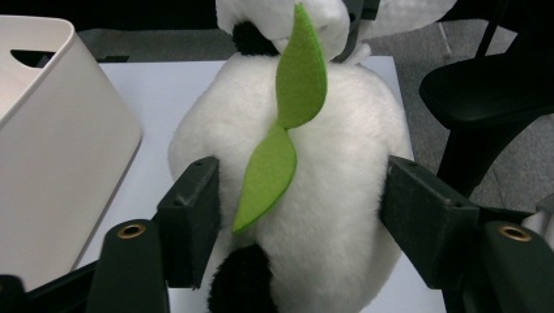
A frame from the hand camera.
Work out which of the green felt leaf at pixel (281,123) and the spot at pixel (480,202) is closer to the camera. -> I'd say the green felt leaf at pixel (281,123).
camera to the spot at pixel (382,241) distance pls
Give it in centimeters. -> Looks like 9.4 cm.
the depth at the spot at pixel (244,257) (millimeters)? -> 105 mm or so.
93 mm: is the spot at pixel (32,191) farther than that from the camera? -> yes
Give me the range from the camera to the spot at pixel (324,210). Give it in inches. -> Close to 3.9 in.
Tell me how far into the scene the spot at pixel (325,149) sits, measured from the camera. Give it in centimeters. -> Depth: 10.2 cm.
